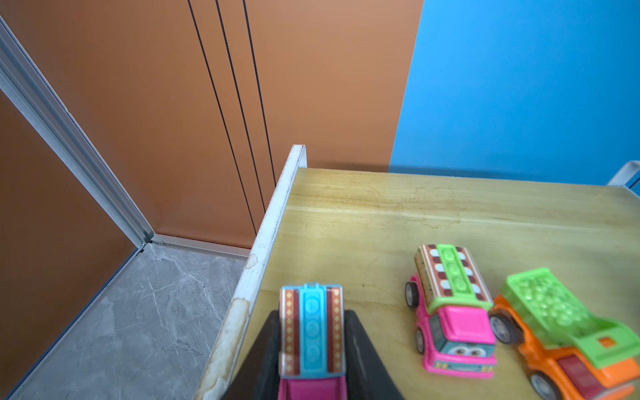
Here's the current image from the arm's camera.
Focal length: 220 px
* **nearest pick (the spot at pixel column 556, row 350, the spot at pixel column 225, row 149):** the spot at pixel column 556, row 350
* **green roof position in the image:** column 453, row 299
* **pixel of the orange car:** column 561, row 339
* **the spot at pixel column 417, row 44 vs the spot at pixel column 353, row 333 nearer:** the spot at pixel column 353, row 333
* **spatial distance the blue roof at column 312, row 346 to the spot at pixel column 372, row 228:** 10.3 centimeters
